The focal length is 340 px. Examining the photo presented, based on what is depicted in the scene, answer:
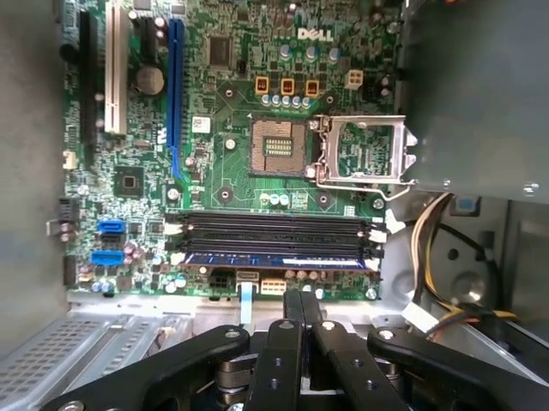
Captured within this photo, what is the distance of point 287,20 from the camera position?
0.808 ft

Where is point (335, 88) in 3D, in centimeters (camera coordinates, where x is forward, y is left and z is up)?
(25.3, -4.5, 9.1)

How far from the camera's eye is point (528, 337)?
0.220 m

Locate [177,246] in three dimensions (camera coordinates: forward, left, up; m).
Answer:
(0.245, 0.071, -0.026)

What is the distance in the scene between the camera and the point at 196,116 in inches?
9.86

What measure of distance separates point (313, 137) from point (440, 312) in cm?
17.0

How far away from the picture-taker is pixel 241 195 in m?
0.258

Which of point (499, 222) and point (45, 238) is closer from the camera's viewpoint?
point (45, 238)

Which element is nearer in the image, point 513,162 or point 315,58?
point 513,162

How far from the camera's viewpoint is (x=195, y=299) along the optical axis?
10.90 inches

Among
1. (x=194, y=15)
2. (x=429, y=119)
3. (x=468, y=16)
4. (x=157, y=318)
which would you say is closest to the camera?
(x=468, y=16)

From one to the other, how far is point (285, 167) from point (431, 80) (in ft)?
0.376

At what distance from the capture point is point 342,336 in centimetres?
10.9

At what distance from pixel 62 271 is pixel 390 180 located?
0.253 metres

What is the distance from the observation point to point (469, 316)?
22.8 centimetres

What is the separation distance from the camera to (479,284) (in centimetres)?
28.6

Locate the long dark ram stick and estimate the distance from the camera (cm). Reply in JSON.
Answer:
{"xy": [280, 259], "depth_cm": 24.8}

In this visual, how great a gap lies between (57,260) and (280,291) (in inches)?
6.57
